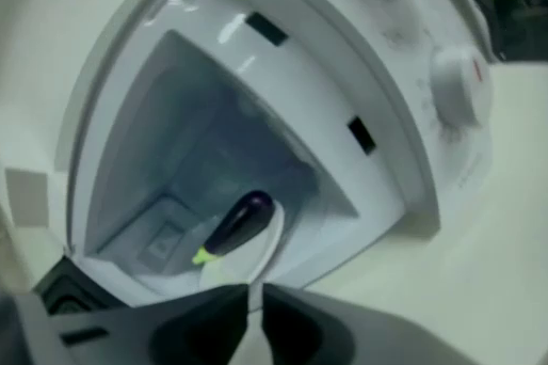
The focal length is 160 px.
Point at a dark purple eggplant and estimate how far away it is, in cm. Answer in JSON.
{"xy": [241, 219], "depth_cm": 18.0}
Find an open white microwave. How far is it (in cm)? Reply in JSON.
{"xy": [380, 96], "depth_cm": 5.4}
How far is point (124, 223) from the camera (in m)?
0.24
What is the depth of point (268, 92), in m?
0.07
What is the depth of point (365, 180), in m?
0.10
